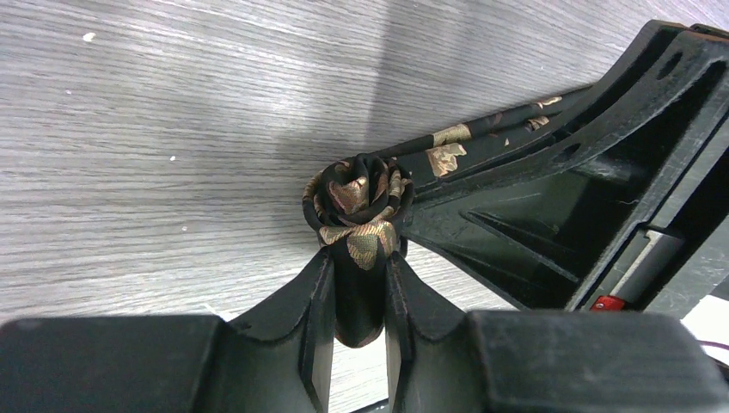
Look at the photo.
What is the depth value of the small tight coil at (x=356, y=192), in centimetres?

13.0 centimetres

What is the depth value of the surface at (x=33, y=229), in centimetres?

12.6 centimetres

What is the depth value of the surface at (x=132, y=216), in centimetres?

14.2 centimetres

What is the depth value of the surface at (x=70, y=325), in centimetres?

3.4 centimetres

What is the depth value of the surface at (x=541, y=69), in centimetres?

24.0 centimetres

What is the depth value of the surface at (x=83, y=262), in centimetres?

13.8 centimetres

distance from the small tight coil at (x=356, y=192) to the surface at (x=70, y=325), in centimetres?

10.1 centimetres

